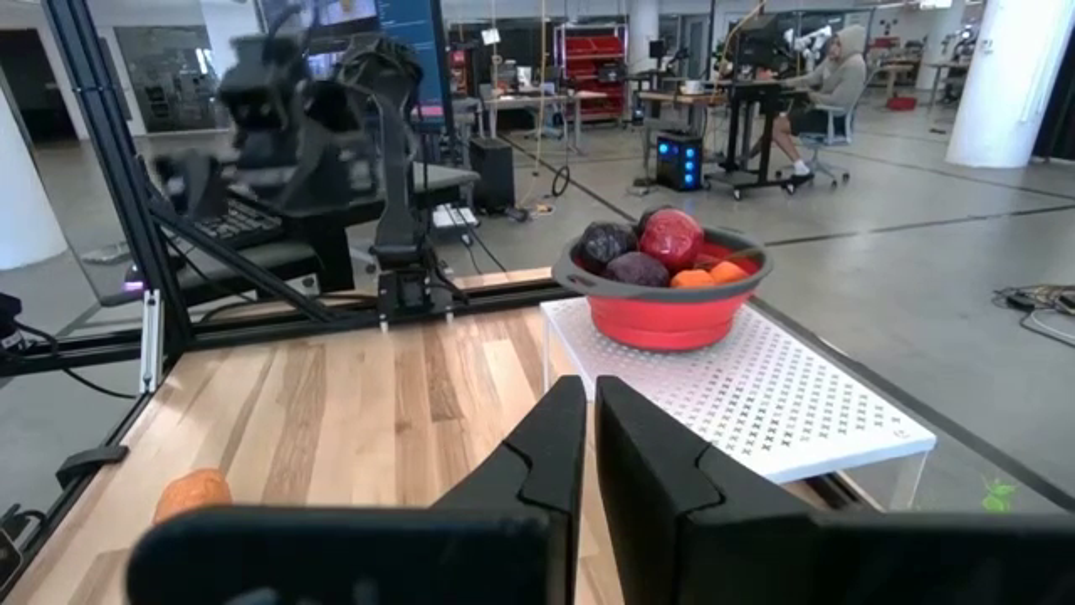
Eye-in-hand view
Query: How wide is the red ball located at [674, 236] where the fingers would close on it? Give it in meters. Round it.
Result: Around 0.06 m.
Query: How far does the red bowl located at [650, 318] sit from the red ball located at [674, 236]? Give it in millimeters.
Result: Around 89 mm.
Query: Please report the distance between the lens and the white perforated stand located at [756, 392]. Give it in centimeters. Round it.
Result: Around 45 cm.
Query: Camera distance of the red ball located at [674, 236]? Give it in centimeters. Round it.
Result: Around 51 cm.
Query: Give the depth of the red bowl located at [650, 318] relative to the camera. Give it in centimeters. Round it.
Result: Around 48 cm.
